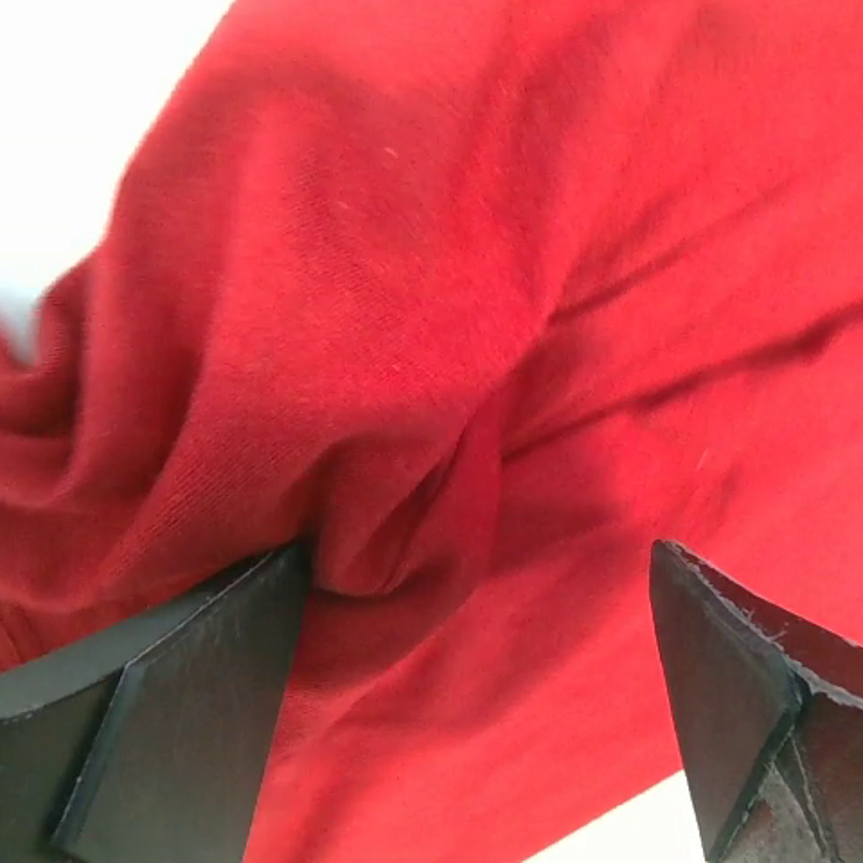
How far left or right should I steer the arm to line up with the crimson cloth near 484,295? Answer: Just about 0.3 cm to the right.
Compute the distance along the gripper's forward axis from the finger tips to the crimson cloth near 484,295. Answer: Around 1.7 cm forward.
